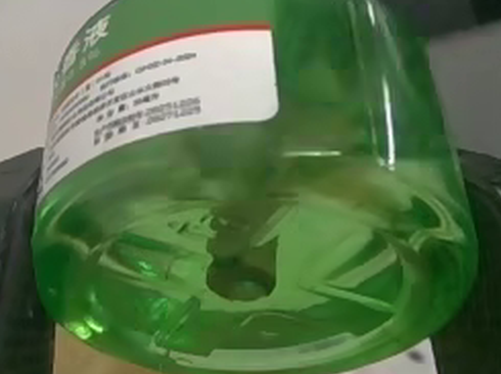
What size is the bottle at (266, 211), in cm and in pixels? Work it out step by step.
Real size ≈ 4.7 cm
Endpoints: (87, 25), (400, 350)
Size in pixels = sqrt((400 - 87)^2 + (350 - 25)^2) = 451 px
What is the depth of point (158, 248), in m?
0.08
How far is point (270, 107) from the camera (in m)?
0.07
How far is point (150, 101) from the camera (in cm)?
7.1
